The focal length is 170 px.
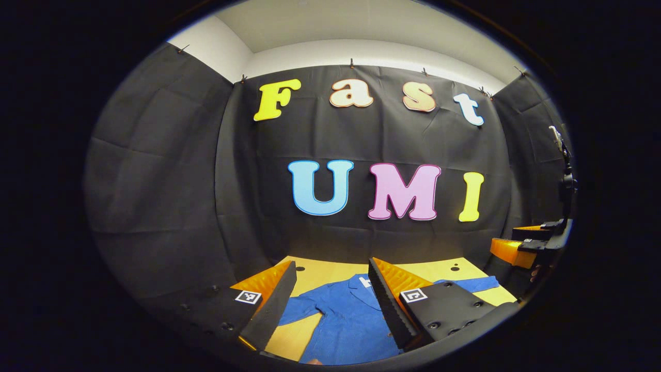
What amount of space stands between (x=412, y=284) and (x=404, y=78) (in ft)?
3.589

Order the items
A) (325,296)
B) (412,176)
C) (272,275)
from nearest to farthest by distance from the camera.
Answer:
(272,275) → (325,296) → (412,176)

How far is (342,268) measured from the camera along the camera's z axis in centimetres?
78.6

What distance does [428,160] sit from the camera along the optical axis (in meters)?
0.700

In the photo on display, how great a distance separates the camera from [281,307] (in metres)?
0.084

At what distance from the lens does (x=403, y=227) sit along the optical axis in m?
0.774

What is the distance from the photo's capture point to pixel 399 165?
738mm

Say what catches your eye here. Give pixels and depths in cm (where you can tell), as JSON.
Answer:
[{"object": "yellow table", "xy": [320, 271], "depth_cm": 75.5}, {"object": "thin stand", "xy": [567, 169]}, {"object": "blue button-up shirt", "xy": [346, 323]}]

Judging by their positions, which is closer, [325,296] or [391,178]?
[325,296]

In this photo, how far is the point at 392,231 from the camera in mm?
789

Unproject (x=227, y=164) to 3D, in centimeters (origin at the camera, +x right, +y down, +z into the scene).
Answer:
(-59.0, -17.3, 81.7)

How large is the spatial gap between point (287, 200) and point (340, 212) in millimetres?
295

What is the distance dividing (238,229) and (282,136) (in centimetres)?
65.8

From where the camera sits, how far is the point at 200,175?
68.3 centimetres

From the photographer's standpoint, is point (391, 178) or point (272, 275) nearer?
point (272, 275)

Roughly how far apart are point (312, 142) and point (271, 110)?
0.369 m

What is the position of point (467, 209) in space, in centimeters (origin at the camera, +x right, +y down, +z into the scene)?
(72.2, 11.1, 64.4)

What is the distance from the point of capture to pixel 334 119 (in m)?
0.783
